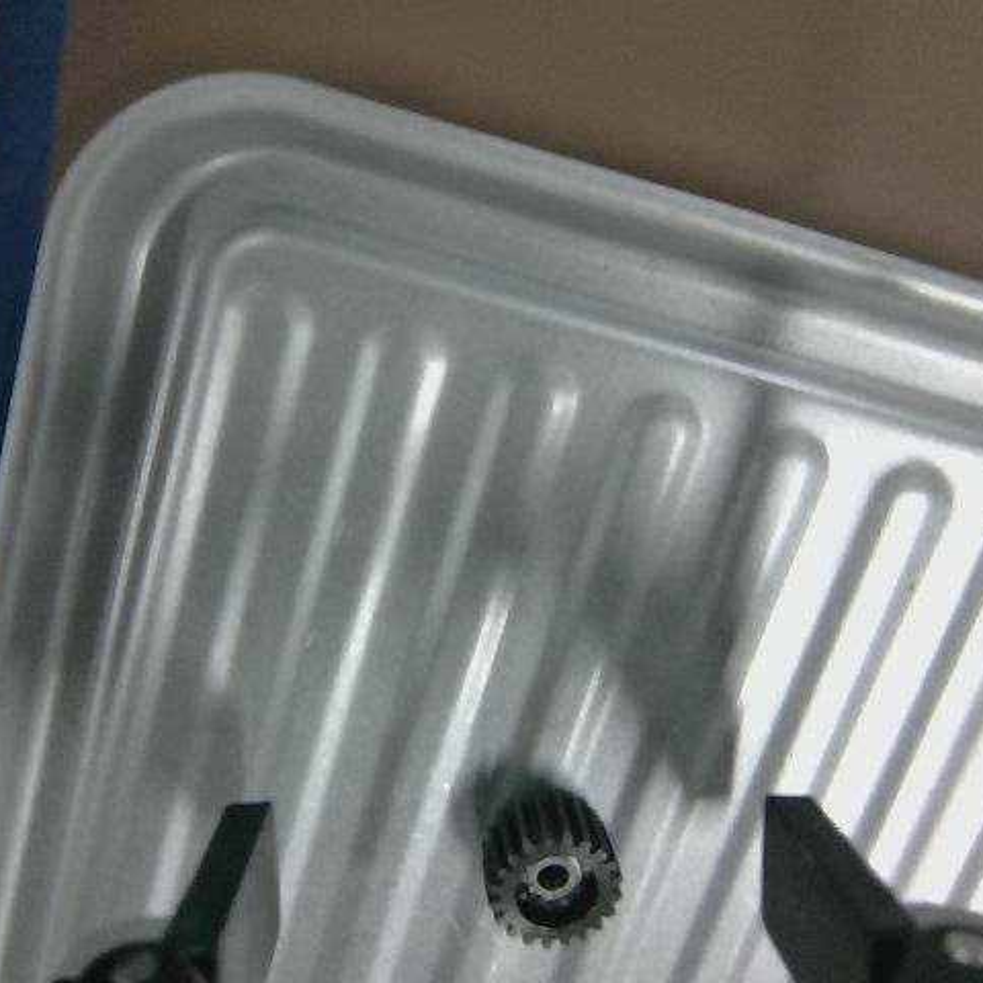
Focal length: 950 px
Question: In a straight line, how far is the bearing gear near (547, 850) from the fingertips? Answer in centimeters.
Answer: 1.5 centimetres

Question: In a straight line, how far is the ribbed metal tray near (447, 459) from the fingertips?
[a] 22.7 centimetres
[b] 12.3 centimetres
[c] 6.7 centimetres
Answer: [c]

